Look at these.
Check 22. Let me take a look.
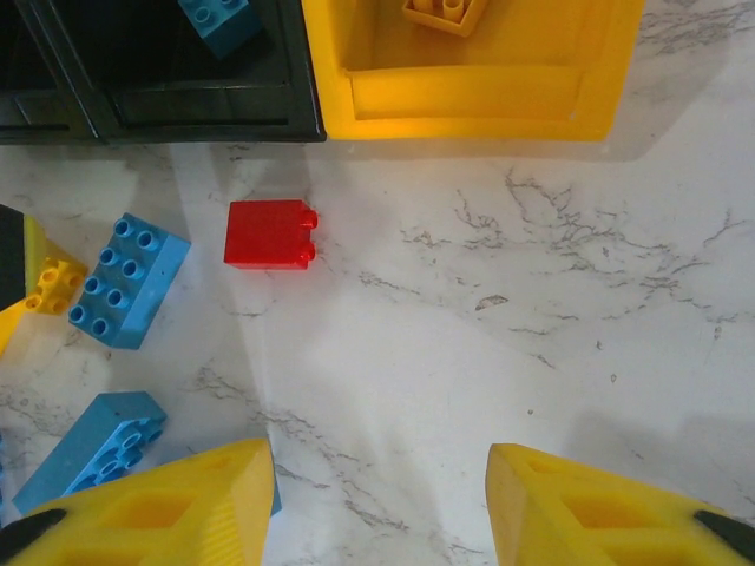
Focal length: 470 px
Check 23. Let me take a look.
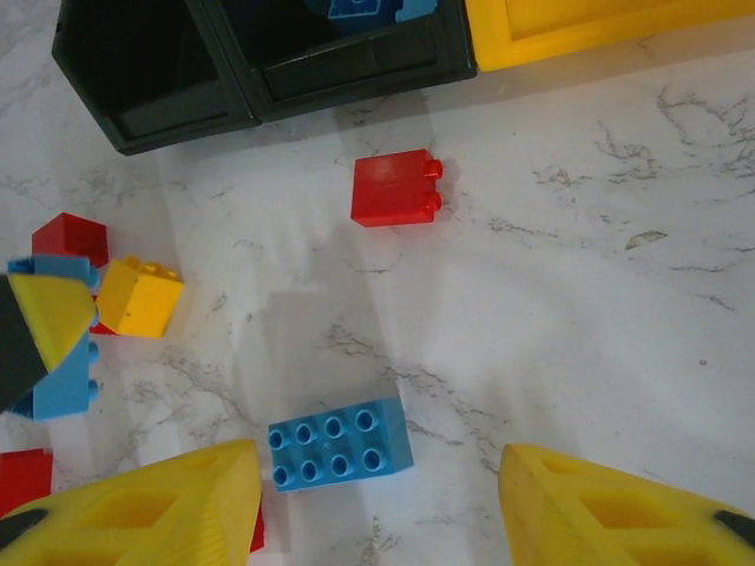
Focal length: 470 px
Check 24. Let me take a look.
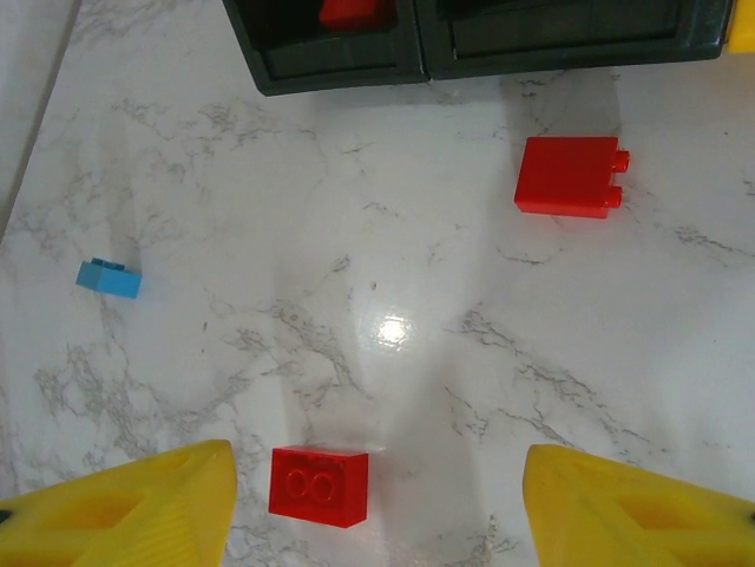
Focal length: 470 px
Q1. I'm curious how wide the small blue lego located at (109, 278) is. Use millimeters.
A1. 25 millimeters.

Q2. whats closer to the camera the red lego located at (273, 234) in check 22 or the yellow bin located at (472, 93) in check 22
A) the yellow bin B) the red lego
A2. A

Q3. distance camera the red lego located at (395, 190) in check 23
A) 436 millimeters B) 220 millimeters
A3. B

